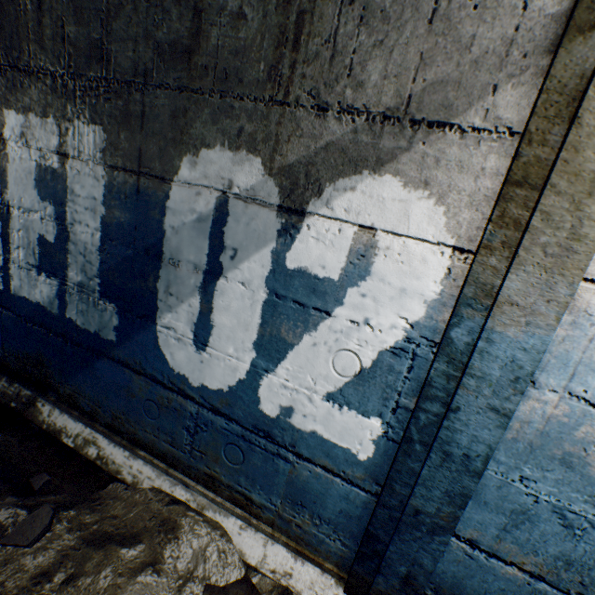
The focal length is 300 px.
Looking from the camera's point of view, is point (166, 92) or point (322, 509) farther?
point (322, 509)

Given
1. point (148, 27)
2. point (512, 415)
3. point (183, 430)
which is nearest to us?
point (512, 415)

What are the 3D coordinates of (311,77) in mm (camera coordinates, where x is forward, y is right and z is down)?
(981, 48, -725)

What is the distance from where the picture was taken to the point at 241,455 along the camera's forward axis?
1390 millimetres

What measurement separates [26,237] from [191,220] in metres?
1.15

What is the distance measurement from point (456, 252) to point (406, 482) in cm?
83

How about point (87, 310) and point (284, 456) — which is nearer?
point (284, 456)

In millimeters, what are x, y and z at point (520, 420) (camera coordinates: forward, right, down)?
(945, 708, 391)

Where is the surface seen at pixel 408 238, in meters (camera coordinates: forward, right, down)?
(0.97, 0.36, -0.19)

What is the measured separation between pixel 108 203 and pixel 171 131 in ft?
1.59

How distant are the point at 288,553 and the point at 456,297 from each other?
53.3 inches

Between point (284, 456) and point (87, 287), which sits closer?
point (284, 456)

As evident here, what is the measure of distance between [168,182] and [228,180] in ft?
0.97

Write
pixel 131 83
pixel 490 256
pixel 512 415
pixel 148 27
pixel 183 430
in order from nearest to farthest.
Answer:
pixel 490 256 → pixel 512 415 → pixel 148 27 → pixel 131 83 → pixel 183 430

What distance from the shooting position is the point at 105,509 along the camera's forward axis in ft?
4.75

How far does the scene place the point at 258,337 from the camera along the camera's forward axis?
1.24 metres

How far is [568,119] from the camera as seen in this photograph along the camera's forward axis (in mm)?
749

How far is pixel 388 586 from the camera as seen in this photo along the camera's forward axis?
1.17 metres

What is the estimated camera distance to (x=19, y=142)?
1.55 meters

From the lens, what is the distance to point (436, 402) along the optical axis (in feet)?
3.25

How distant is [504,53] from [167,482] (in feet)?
7.13

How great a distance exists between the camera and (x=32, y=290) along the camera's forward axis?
1736mm

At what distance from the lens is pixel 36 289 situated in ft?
5.64
